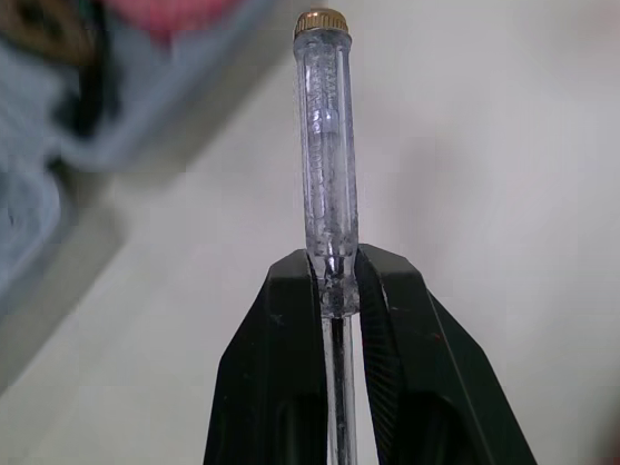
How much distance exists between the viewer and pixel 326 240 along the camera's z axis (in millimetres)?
98

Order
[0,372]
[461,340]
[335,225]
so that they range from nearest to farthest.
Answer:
[461,340], [335,225], [0,372]

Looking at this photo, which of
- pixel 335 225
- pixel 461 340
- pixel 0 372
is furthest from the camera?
pixel 0 372

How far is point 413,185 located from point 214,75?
0.277ft

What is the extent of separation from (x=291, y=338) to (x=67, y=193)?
12.3 cm

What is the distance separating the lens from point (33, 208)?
143 mm

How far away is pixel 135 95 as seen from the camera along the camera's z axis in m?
0.156

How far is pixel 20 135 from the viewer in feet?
0.479

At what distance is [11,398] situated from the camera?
0.470 feet

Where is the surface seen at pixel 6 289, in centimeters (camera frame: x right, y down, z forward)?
(-9.9, 1.9, 13.7)

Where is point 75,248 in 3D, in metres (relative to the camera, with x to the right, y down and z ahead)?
(-0.083, 0.006, 0.151)

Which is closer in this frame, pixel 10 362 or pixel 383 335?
pixel 383 335

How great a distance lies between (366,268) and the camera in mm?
89

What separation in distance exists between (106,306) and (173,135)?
6.5 cm

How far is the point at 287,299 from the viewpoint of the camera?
0.076 m

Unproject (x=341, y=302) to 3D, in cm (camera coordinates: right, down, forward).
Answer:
(0.7, 1.5, 9.7)

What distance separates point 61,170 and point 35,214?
20mm

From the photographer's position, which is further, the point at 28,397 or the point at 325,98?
the point at 28,397

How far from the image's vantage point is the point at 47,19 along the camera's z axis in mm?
154

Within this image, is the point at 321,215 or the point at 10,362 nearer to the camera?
the point at 321,215

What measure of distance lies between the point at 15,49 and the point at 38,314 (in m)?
0.096

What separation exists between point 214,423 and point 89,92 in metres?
0.137

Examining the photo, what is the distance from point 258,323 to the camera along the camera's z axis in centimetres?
7.2
